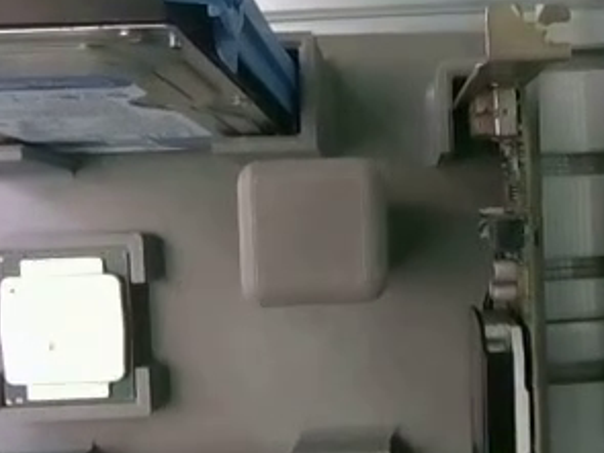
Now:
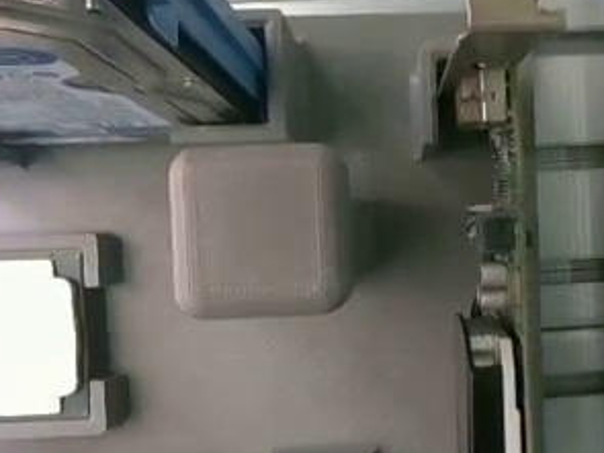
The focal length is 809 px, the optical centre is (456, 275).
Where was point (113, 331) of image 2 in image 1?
[155, 322]
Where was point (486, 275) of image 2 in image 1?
[498, 271]
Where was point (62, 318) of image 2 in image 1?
[111, 311]
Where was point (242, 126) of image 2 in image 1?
[277, 136]
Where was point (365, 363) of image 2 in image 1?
[385, 352]
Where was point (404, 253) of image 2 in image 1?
[421, 251]
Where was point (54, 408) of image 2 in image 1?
[103, 393]
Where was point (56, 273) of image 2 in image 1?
[105, 270]
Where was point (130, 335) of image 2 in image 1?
[170, 326]
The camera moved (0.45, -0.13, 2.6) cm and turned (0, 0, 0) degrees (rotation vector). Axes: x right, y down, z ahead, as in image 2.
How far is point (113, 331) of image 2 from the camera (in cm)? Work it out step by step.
Match in image 1: (155, 322)
Lens distortion: small
Without the rotation = (155, 322) rotated by (0, 0, 0) degrees = (155, 322)
Parallax in x = 155 - 113 = 42 px
Pixels from centre = 155 - 456 = -301 px
Depth = (focal length * move right - pixels from centre * move ahead) / parallax = (809 * 0.45 - (-301) * 2.6) / 42 = (364.05 - (-782.6)) / 42 = 1146.65 / 42 = 27.3 cm
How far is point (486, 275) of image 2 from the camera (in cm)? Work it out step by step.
Match in image 1: (498, 271)
Lens distortion: small
Without the rotation = (498, 271) rotated by (0, 0, 0) degrees = (498, 271)
Parallax in x = 498 - 486 = 12 px
Pixels from centre = 498 - 456 = 42 px
Depth = (focal length * move right - pixels from centre * move ahead) / parallax = (809 * 0.45 - 42 * 2.6) / 12 = (364.05 - 109.2) / 12 = 254.85 / 12 = 21.2 cm
